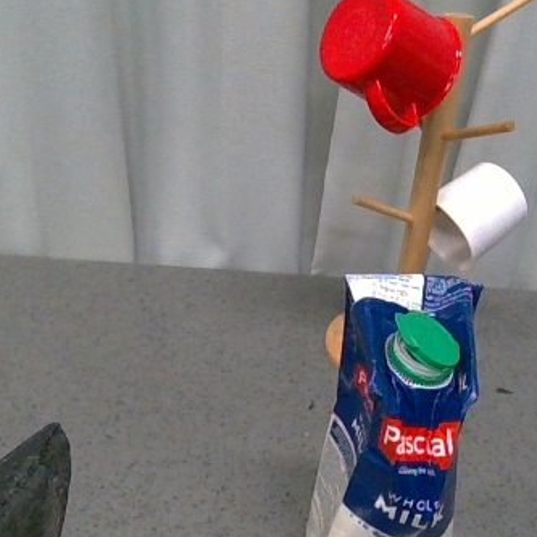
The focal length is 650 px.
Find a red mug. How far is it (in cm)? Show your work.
Location: (392, 54)
Edges: (339, 2), (443, 99)
Apparent span = sqrt((443 - 339)**2 + (99 - 2)**2) = 142 px
Real span ~ 9.2 cm
Depth = focal length * real span / apparent span = 650 * 9.2 / 142 = 42.1 cm
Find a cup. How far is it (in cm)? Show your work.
Location: (482, 203)
Edges: (447, 185), (497, 242)
Apparent span = sqrt((497 - 447)**2 + (242 - 185)**2) = 76 px
Real span ~ 6.3 cm
Depth = focal length * real span / apparent span = 650 * 6.3 / 76 = 53.9 cm
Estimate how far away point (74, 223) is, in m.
0.70
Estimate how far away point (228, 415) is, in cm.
52.0
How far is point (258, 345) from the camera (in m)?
0.60
